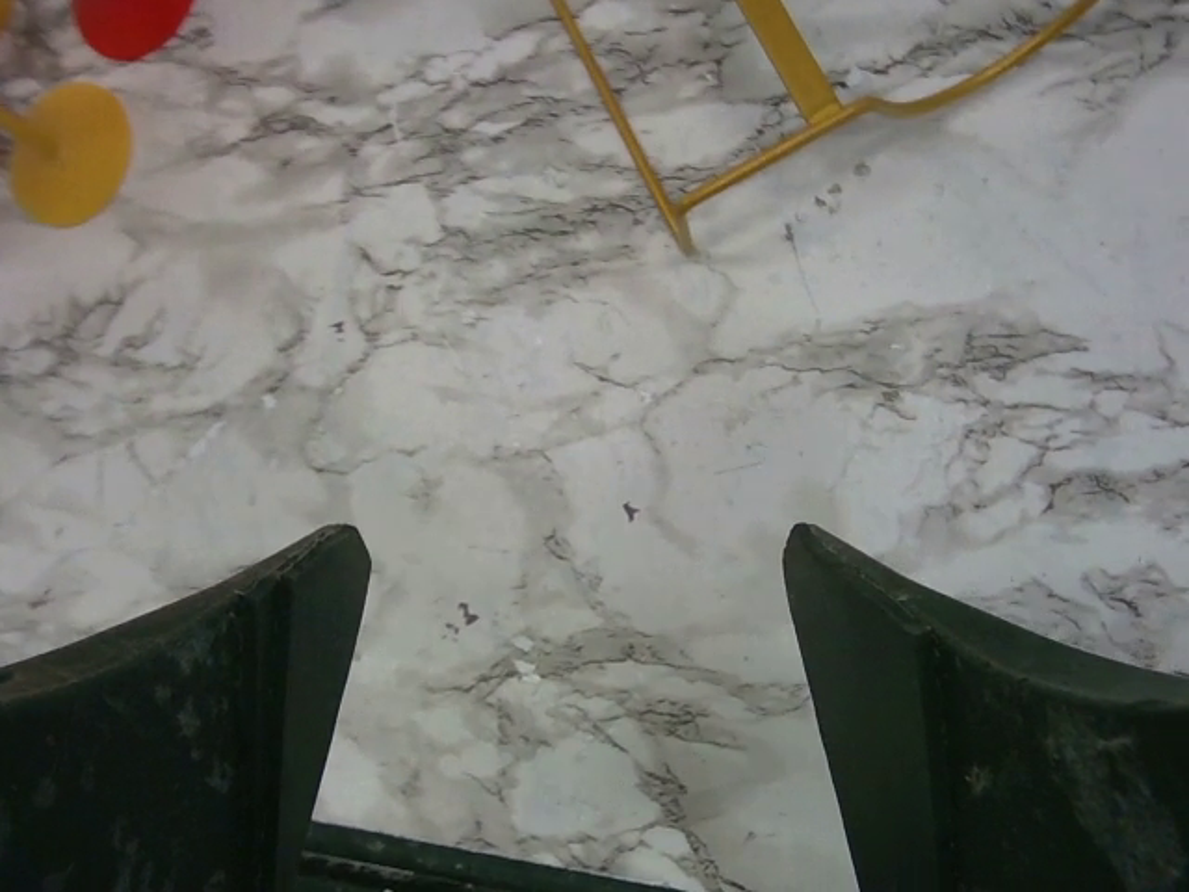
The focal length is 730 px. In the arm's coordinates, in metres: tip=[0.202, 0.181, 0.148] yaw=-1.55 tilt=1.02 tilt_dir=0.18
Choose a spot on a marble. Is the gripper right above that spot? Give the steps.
Marble: at (385, 296)
Where the gripper would land: (677, 546)
Offset right in the picture: about -0.124 m
Offset up in the picture: about 0.110 m
Picture right, in the arm's axes = (cos(yaw), sin(yaw)) = (cos(-1.55), sin(-1.55)) = (0.021, -1.000)
Picture up, in the arm's axes = (-sin(yaw), cos(yaw)) = (1.000, 0.021)
Move = offset right * picture right + offset up * picture up = -0.124 * (0.021, -1.000) + 0.110 * (1.000, 0.021) = (0.107, 0.126) m
New position = tip + move = (0.202, 0.181) + (0.107, 0.126) = (0.309, 0.307) m
Distance to move = sqrt(0.107^2 + 0.126^2) = 0.165 m
Lined up (within 0.02 m)? 0.165 >= 0.02, so no
